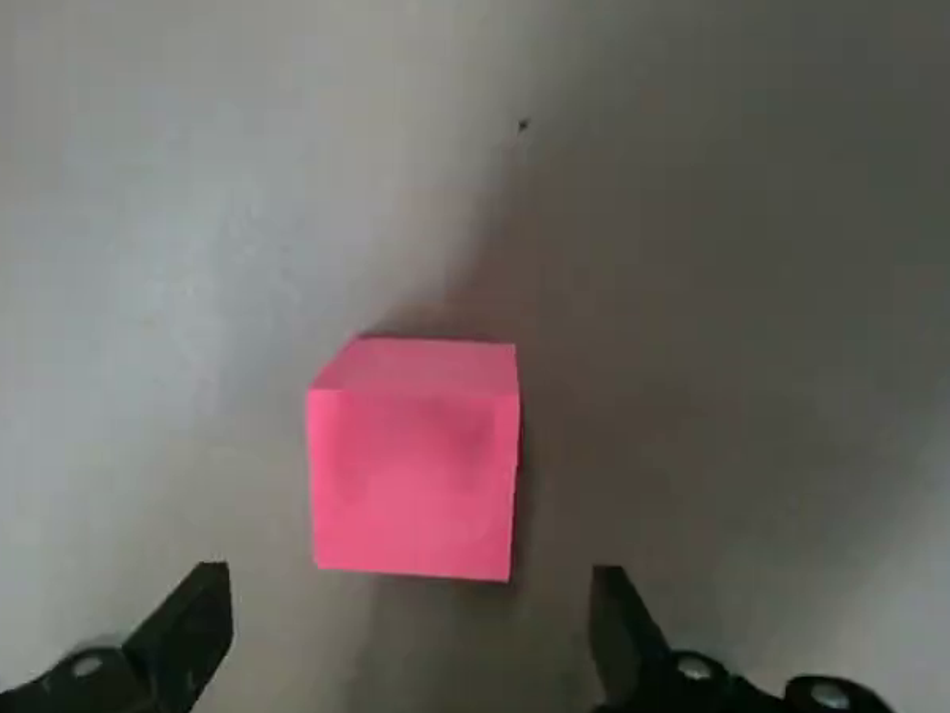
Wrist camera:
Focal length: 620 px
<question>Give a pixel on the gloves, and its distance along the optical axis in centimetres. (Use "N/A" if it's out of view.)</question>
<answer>N/A</answer>
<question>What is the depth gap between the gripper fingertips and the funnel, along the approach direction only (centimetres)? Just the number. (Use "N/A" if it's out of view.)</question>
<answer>N/A</answer>
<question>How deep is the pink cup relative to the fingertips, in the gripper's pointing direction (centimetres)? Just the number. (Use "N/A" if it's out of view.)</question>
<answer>N/A</answer>
